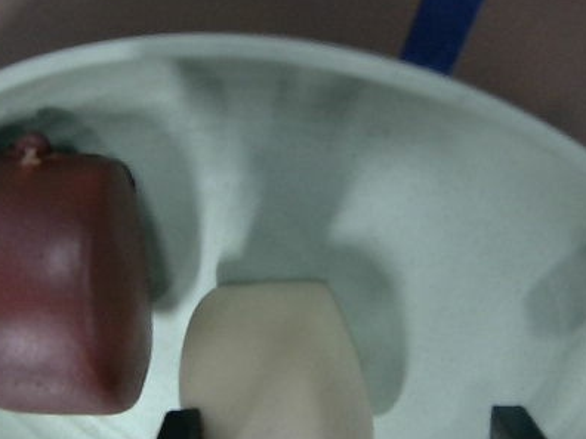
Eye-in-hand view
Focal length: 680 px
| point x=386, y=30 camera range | 12cm |
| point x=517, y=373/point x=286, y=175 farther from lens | Point x=517, y=373 |
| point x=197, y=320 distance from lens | 15cm |
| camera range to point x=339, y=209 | 15cm |
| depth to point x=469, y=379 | 18cm |
